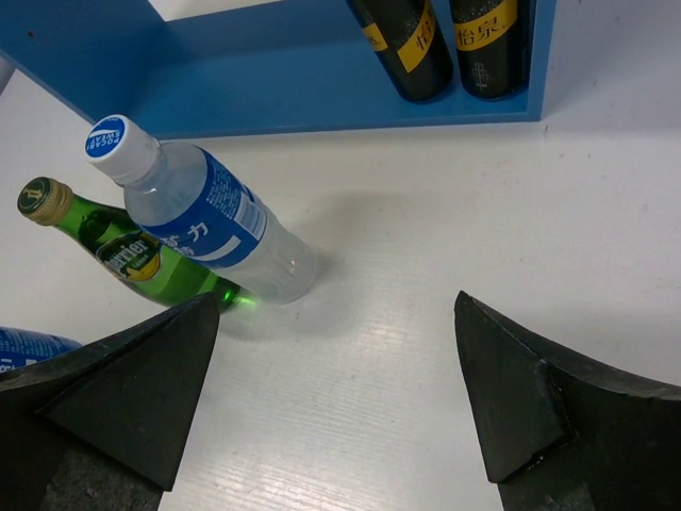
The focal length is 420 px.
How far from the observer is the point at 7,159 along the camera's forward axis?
0.607m

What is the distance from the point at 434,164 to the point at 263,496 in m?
0.314

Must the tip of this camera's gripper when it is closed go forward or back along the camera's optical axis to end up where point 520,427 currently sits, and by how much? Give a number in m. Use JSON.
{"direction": "back", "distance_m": 0.060}

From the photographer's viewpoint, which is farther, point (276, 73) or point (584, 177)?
point (276, 73)

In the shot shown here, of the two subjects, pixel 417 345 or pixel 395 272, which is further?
pixel 395 272

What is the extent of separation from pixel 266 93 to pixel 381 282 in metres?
0.267

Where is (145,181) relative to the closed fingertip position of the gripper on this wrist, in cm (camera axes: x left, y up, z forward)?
(10.5, 5.7, 7.5)

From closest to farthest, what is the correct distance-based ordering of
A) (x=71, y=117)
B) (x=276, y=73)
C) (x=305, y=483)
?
1. (x=305, y=483)
2. (x=276, y=73)
3. (x=71, y=117)

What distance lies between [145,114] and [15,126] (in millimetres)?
274

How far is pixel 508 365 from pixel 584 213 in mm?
280

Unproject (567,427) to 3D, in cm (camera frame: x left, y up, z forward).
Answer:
(-3.7, -2.9, 7.0)

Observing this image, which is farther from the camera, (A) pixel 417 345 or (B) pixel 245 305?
(B) pixel 245 305

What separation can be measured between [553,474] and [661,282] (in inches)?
11.18

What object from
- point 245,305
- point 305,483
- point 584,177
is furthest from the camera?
point 245,305

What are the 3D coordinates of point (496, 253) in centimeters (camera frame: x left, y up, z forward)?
(-11.9, 0.0, 33.6)

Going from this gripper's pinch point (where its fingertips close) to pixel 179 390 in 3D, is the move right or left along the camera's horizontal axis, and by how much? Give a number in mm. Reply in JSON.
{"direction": "left", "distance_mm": 43}

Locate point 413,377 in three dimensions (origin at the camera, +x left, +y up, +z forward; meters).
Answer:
(-0.049, -0.095, 0.321)

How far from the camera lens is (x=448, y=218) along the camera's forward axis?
361 millimetres

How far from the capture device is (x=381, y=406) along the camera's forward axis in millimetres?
321

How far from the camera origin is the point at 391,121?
16.02 inches

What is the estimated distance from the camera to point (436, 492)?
28.8 cm

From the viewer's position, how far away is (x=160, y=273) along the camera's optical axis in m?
0.315

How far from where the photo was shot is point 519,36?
0.317m

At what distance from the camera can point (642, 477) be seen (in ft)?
0.185

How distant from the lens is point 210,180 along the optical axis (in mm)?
247

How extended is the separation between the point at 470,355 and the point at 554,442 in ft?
0.176

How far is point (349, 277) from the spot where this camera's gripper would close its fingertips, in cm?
22.0
